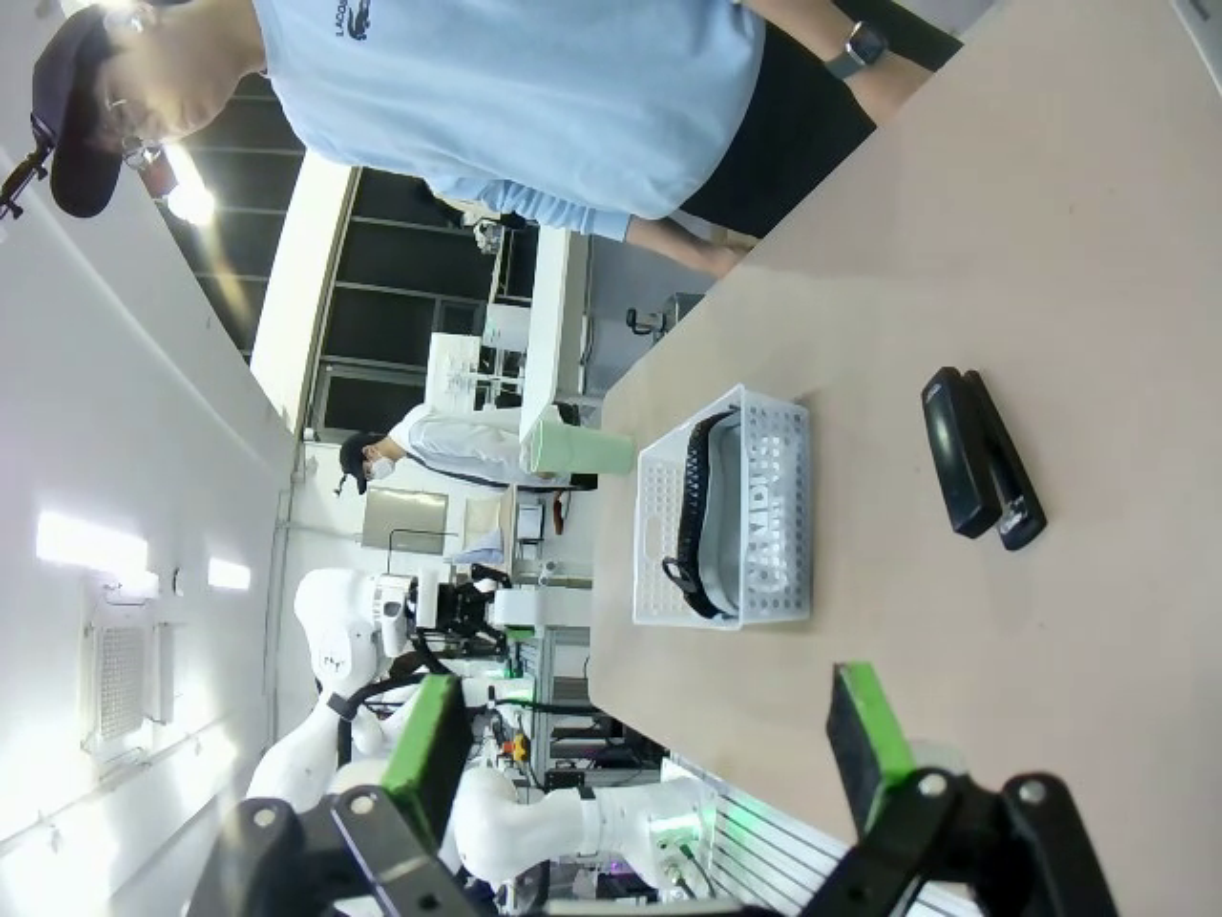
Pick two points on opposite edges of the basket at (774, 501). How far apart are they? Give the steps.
True size ≈ 21.2 cm
Opposite edges: (723, 398), (723, 629)
Size in pixels = 629 − 398 = 231 px
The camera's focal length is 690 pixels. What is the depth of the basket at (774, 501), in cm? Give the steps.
Distance from the camera = focal length × true size ÷ size in pixels = 690 × 21.2 ÷ 231 = 63.3 cm
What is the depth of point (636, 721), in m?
0.969
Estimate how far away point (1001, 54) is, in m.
0.370
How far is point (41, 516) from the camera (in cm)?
172.7
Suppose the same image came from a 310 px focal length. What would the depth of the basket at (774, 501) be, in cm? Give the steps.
Distance from the camera = focal length × true size ÷ size in pixels = 310 × 21.2 ÷ 231 = 28.5 cm
